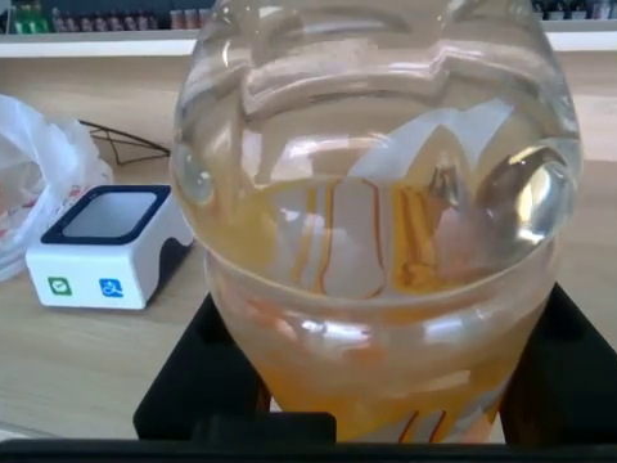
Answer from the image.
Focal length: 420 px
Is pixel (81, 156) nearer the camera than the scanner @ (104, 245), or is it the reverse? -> scanner @ (104, 245)
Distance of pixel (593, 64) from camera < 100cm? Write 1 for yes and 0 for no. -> 1
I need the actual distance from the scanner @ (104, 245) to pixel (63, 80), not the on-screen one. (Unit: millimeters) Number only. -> 565
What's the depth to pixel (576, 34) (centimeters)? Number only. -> 41.5
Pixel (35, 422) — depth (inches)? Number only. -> 11.8
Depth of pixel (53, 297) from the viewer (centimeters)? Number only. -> 37.1
